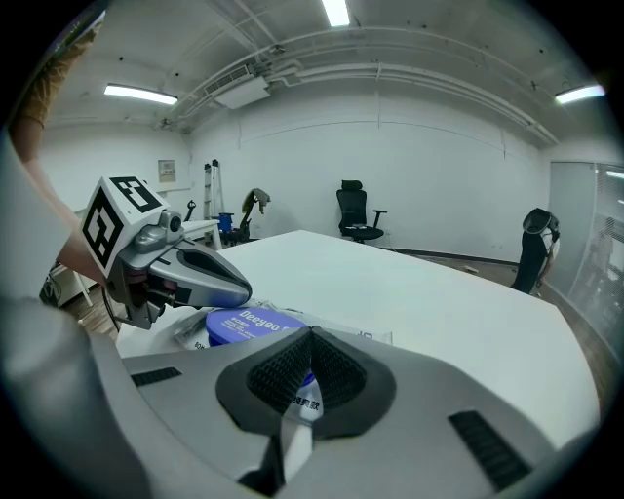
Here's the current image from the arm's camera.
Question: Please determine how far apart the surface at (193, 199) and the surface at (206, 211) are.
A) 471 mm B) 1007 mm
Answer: B) 1007 mm

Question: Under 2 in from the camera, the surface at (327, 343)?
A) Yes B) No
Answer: B) No

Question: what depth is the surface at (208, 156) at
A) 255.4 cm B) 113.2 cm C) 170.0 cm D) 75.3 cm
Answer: A) 255.4 cm

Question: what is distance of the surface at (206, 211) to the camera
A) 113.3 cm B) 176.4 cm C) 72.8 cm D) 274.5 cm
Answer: D) 274.5 cm

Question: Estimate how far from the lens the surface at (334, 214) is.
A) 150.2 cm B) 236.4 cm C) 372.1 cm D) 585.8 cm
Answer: B) 236.4 cm

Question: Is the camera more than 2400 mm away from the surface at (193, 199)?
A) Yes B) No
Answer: A) Yes

